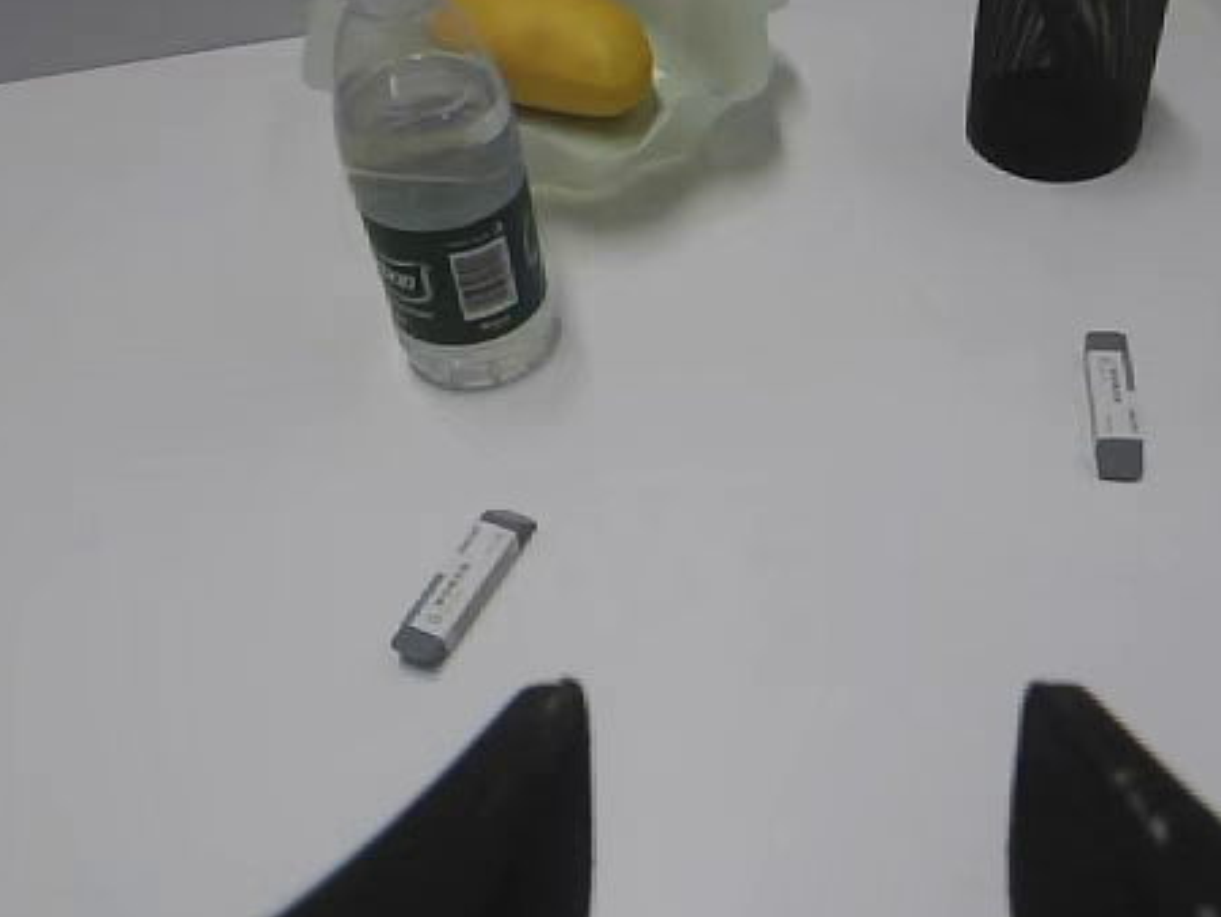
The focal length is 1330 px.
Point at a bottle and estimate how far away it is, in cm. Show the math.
Pixel: (421, 109)
Edges: (342, 161), (514, 124)
Size in pixels = √((514 - 342)² + (161 - 124)²) = 176 px
Actual size ≈ 5.7 cm
Distance from the camera = focal length · actual size / size in pixels = 1330 · 5.7 / 176 = 43.1 cm
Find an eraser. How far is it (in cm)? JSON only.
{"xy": [1108, 348], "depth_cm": 50.1}
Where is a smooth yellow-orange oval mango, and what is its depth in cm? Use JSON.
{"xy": [571, 50], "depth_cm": 58.7}
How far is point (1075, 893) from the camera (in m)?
0.098
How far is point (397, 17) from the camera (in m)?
0.411
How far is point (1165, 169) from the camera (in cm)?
59.1
